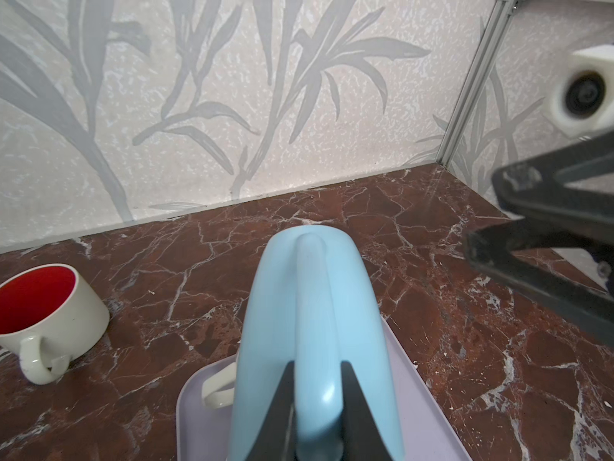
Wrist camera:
### The spot at pixel (397, 341) from the handle seen at (314, 304), distance?
1: 0.318 meters
2: 0.148 meters
1

### farther from camera: the spot at pixel (365, 309) or the spot at pixel (356, 57)?
1: the spot at pixel (365, 309)
2: the spot at pixel (356, 57)
2

### What distance is the handle seen at (314, 304) from the camera at?
1: 0.039 meters
2: 0.090 meters
3: 0.059 meters
2

### How far from the spot at pixel (353, 360) is the spot at pixel (406, 73)?
1: 0.325 meters
2: 0.631 meters
3: 0.167 meters
4: 1.226 meters
2

### Give the depth of the spot at pixel (397, 341) relative to the camera.
1: 0.356 meters
2: 0.201 meters
1

### How far away from the viewer does the spot at pixel (353, 360) sit?
1: 0.104 meters
2: 0.188 meters
1

